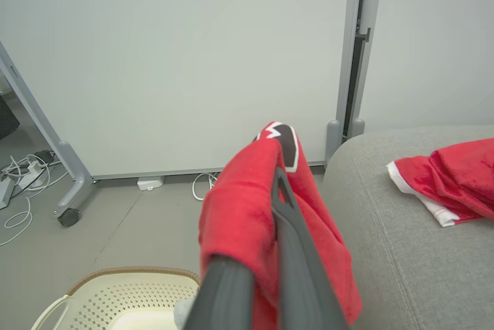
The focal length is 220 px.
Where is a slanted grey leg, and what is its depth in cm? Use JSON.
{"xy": [46, 121], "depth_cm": 72.6}
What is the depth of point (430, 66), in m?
0.608
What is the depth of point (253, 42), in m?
0.586
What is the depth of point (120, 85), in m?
0.654
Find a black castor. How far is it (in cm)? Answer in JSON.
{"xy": [69, 217], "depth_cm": 75.7}
